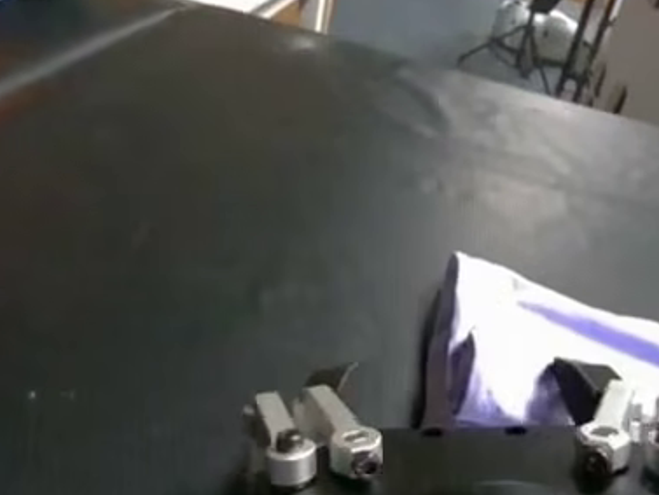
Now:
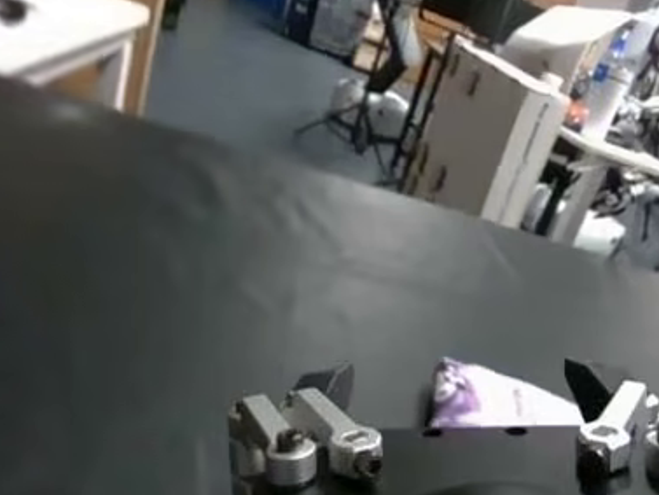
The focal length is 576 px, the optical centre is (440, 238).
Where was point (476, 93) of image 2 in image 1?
out of view
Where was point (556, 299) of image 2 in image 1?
out of view
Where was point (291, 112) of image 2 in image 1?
[456, 38]
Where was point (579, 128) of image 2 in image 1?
out of view
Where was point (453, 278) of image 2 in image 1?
out of view
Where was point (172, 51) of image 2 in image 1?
out of view
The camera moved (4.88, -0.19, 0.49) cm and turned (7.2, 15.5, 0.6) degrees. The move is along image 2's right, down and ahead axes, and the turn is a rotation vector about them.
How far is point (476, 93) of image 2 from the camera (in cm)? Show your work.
Same point in image 1: out of view, so can't triangulate
Depth by eye ≈ 160.5 cm
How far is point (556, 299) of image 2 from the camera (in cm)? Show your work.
Same point in image 1: out of view, so can't triangulate
Depth by eye ≈ 50.0 cm
